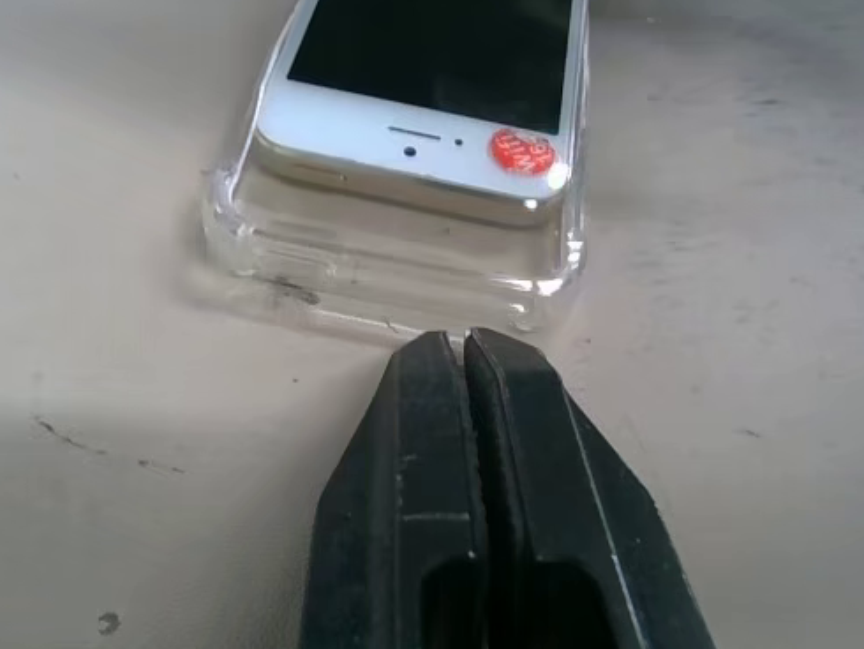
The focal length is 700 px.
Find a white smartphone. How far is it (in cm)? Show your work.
Position in the image: (425, 83)
Opposite edges: (293, 17), (582, 69)
Size in the image = √((582 - 293)² + (69 - 17)²) = 294 px
True size ≈ 5.2 cm
Depth = focal length × true size / size in the image = 700 × 5.2 / 294 = 12.4 cm
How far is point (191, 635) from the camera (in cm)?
8.3
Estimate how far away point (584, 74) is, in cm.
13.8
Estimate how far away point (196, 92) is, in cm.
13.0
